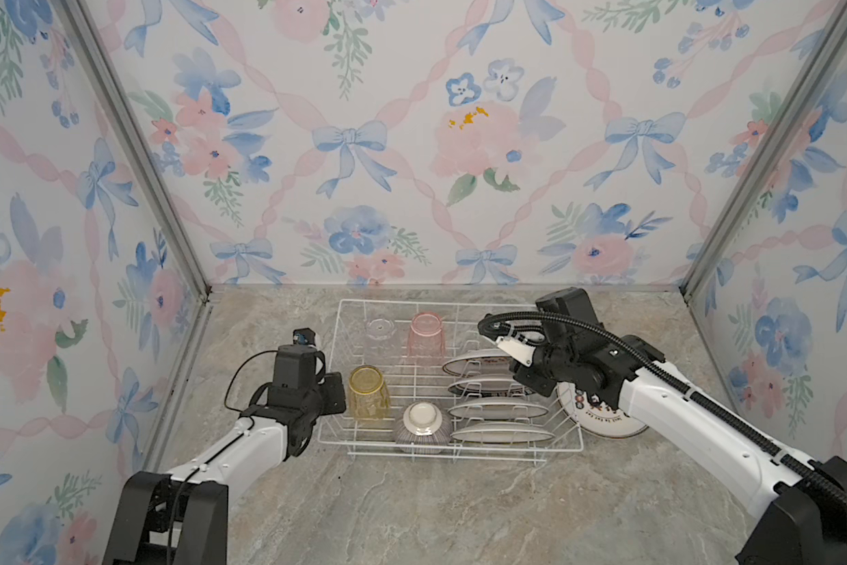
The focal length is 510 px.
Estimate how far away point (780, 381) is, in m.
0.963
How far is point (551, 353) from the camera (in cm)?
71.7
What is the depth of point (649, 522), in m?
0.880
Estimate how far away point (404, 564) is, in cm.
83.9
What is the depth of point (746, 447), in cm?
48.1
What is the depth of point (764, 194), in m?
1.015
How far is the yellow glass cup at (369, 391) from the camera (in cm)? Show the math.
True size ≈ 10.4 cm
Opposite edges: (369, 362), (369, 420)
Apparent size = 420 − 362 = 58 px
Distance from the camera = focal length × true size / apparent size = 510 × 10.4 / 58 = 91.4 cm
